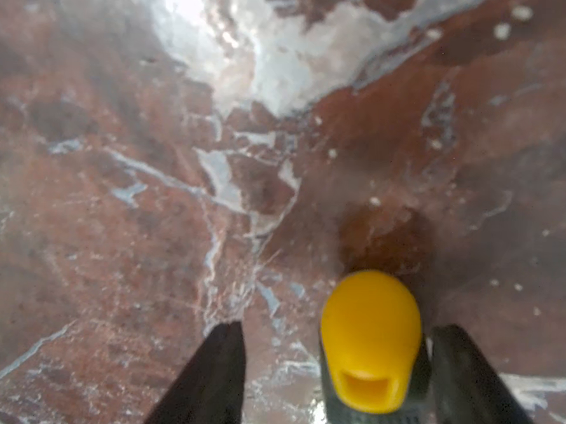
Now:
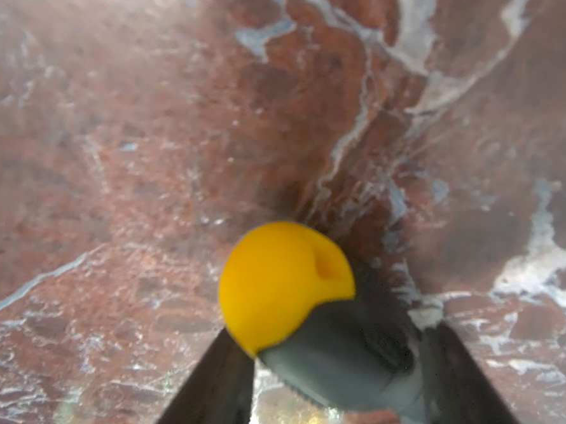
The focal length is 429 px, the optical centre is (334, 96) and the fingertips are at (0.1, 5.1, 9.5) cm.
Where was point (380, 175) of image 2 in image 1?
[247, 278]
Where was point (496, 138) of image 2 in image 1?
[321, 253]
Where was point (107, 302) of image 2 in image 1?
[91, 361]
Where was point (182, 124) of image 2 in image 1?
[99, 243]
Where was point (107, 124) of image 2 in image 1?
[54, 243]
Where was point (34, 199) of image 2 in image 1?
[24, 288]
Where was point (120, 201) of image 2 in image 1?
[77, 291]
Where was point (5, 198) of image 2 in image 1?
[7, 287]
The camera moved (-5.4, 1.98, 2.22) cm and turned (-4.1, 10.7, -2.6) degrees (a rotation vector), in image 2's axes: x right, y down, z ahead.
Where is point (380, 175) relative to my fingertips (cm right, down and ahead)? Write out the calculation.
Same point in image 1: (247, 278)
Lens distortion: small
Without the rotation = (247, 278) rotated by (4.1, -10.7, 2.6) degrees = (155, 246)
Parallax in x = 155 − 380 = -225 px
Pixels from centre = 155 − 334 = -179 px
Depth = (focal length × move right − pixels from centre × move ahead) / parallax = (429 × (-5.4) − (-179) × 2.22) / (-225) = (-2316.6 − (-397.38)) / (-225) = -1919.22 / (-225) = 8.5 cm
Right of the camera = (x − centre x) × depth / focal length = (380 − 334) × 8.5 / 429 = 0.9 cm
Down from the camera = (y − centre y) × depth / focal length = (175 − 96) × 8.5 / 429 = 1.6 cm
Offset = (right, down, depth) − fingertips = (0.9, 1.6, 8.5) − (0.1, 5.1, 9.5) = (0.8, -3.5, -1.0) cm
If I closed now, would that point be between the fingertips? no
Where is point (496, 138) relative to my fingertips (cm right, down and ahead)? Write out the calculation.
Same point in image 1: (321, 253)
Lens distortion: small
Without the rotation = (321, 253) rotated by (4.1, -10.7, 2.6) degrees = (234, 220)
Parallax in x = 234 − 496 = -262 px
Pixels from centre = 234 − 334 = -100 px
Depth = (focal length × move right − pixels from centre × move ahead) / parallax = (429 × (-5.4) − (-100) × 2.22) / (-262) = (-2316.6 − (-222)) / (-262) = -2094.6 / (-262) = 8.0 cm
Right of the camera = (x − centre x) × depth / focal length = (496 − 334) × 8.0 / 429 = 3.0 cm
Down from the camera = (y − centre y) × depth / focal length = (138 − 96) × 8.0 / 429 = 0.8 cm
Offset = (right, down, depth) − fingertips = (3.0, 0.8, 8.0) − (0.1, 5.1, 9.5) = (2.9, -4.3, -1.5) cm
If I closed now, would that point be between the fingertips? no
